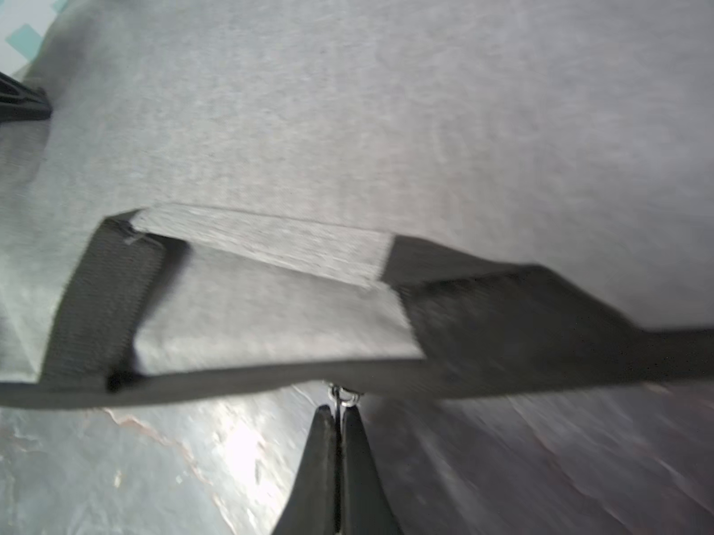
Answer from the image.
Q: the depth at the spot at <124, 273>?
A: It's roughly 0.115 metres from the lens.
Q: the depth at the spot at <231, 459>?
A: It's roughly 0.119 metres from the lens.
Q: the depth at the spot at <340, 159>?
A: It's roughly 0.110 metres from the lens.
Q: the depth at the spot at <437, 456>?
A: It's roughly 0.108 metres from the lens.
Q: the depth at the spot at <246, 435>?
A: It's roughly 0.121 metres from the lens.
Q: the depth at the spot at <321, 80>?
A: It's roughly 0.124 metres from the lens.
